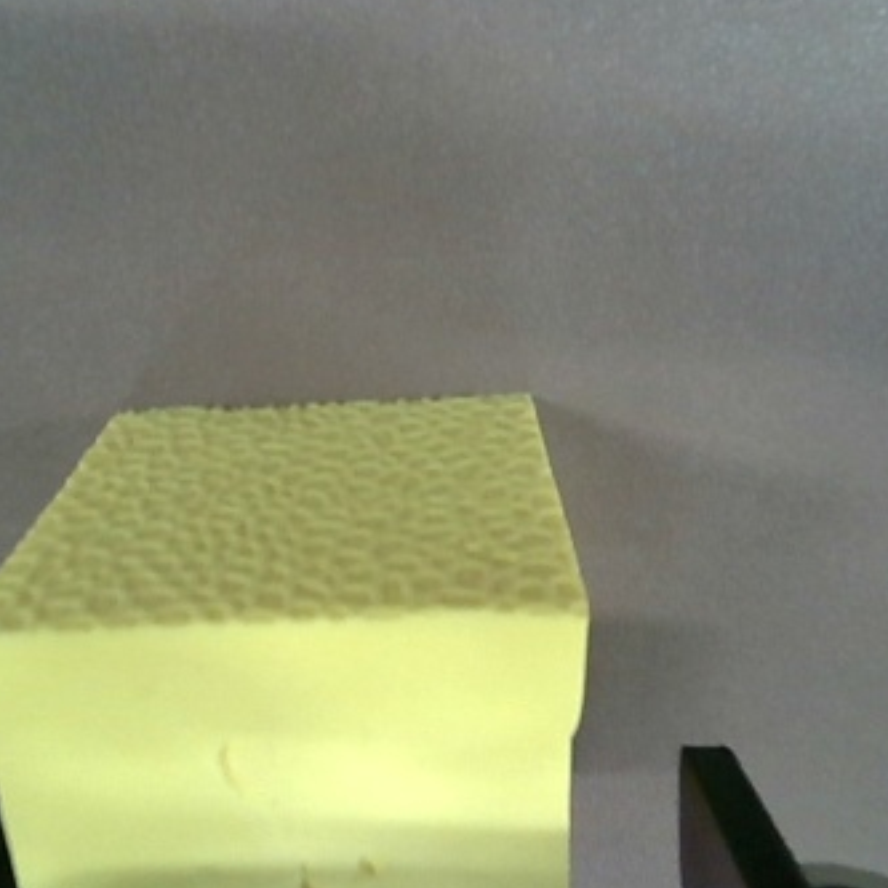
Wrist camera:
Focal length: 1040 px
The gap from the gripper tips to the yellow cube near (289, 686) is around 3 inches.
